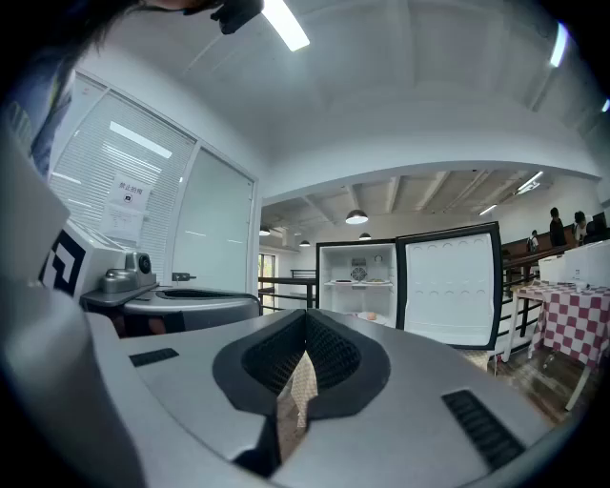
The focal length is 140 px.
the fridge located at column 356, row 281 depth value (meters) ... 0.719
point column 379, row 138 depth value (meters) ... 1.536
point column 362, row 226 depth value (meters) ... 5.038
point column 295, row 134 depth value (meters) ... 2.180
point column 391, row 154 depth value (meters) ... 1.443
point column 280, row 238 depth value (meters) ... 5.479
